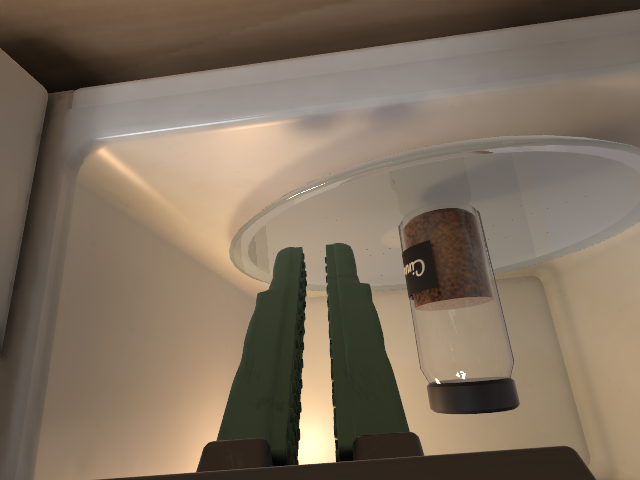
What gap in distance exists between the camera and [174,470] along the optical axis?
19.3 centimetres

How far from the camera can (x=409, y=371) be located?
38.4 centimetres

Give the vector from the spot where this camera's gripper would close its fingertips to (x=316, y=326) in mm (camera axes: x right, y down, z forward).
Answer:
(-2, 82, 239)

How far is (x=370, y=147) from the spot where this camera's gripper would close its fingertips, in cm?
5.5

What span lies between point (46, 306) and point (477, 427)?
370mm

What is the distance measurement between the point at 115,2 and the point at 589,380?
0.441 meters

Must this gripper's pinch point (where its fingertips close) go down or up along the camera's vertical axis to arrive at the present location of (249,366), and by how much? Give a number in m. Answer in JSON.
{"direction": "down", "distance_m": 0.021}

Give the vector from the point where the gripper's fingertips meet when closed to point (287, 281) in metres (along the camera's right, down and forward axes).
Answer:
(-0.010, 0.005, -0.033)

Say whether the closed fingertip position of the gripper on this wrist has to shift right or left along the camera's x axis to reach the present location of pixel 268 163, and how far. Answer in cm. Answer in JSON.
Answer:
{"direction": "left", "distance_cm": 2.1}

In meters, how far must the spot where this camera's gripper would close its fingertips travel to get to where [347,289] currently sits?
0.045

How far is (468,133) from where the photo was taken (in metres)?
0.160

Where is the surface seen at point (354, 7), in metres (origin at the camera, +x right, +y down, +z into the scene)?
(0.013, -0.088, 0.146)

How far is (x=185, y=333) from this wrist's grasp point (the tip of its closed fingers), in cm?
10.4

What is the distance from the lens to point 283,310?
11.7 cm

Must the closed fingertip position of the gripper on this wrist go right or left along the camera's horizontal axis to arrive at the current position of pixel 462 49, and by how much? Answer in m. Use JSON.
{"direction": "right", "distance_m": 0.055}

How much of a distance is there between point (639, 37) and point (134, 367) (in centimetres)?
23.5

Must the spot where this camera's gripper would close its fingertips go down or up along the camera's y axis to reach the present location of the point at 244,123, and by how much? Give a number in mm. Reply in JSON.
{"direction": "up", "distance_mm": 54}

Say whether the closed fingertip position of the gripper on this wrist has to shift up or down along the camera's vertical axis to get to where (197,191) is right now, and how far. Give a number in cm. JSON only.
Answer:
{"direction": "up", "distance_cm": 3.4}

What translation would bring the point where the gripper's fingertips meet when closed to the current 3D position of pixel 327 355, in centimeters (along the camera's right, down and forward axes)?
(1.0, 10.9, 22.9)

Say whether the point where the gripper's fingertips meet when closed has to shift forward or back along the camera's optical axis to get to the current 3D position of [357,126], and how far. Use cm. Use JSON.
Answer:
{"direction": "back", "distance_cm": 1.9}
